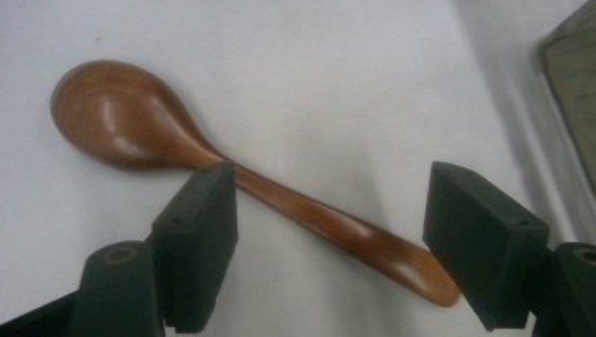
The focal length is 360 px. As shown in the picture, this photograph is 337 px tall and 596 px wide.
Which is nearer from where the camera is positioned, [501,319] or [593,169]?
[501,319]

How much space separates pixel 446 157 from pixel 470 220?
0.071 meters

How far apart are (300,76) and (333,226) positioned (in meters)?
0.064

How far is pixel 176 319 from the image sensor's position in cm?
6.9

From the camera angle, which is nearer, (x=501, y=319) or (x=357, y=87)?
(x=501, y=319)

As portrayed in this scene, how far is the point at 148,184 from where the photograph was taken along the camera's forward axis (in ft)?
0.475

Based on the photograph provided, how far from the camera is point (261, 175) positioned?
143 millimetres

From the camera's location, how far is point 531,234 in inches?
2.56

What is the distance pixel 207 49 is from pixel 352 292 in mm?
117

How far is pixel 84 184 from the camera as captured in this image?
0.146 metres

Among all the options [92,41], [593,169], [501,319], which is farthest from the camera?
[92,41]

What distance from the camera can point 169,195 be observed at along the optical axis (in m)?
0.143

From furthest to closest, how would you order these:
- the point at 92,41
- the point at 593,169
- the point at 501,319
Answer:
the point at 92,41, the point at 593,169, the point at 501,319

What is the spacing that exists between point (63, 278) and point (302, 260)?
0.095 m

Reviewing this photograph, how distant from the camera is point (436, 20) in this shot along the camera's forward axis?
0.499 feet

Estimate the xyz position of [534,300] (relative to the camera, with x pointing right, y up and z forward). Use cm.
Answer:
(4.5, -2.5, 6.8)

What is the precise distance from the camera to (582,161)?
0.138m

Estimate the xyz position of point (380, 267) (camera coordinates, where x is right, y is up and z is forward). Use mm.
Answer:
(30, -36, 131)

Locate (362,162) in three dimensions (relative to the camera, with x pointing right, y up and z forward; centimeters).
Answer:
(2.6, 0.2, 14.4)

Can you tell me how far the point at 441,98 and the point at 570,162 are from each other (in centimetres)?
5.7

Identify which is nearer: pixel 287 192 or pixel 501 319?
pixel 501 319

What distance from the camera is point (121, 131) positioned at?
134mm

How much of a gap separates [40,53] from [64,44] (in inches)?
0.45
